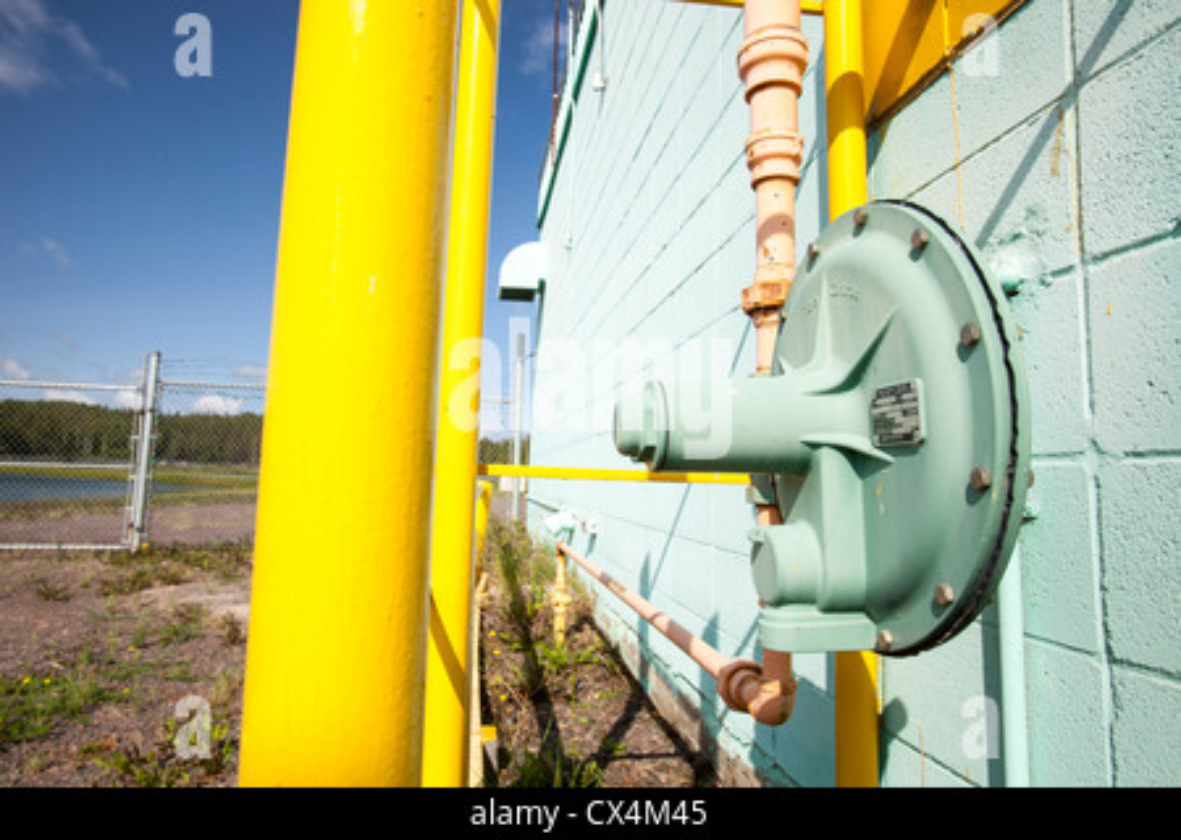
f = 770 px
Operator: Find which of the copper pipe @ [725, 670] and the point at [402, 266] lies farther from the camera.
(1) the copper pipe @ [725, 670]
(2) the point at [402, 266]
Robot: (1) the copper pipe @ [725, 670]
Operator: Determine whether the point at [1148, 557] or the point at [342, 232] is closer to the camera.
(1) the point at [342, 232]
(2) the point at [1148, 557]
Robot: (1) the point at [342, 232]
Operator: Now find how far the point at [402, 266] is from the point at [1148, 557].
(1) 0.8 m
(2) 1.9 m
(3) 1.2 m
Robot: (3) 1.2 m
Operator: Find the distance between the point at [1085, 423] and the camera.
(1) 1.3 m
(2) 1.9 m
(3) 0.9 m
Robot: (1) 1.3 m
